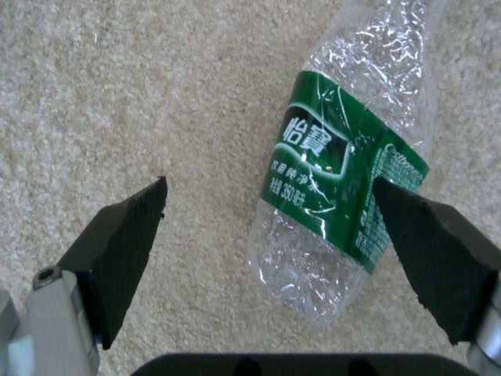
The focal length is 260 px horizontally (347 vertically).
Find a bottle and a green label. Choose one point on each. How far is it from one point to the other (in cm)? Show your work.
Bottle: pixel (357, 126), depth: about 11.8 cm
Green label: pixel (334, 147), depth: about 11.8 cm
Difference across the image: about 1.3 cm
Depth difference = 11.8 - 11.8 = 0.0 cm
Distance = sqrt(difference across the image^2 + depth difference^2) = sqrt(1.3^2 + 0.0^2) = 1.3 cm
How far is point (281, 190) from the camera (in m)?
0.123
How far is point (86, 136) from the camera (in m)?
0.181
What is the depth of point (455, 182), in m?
0.156
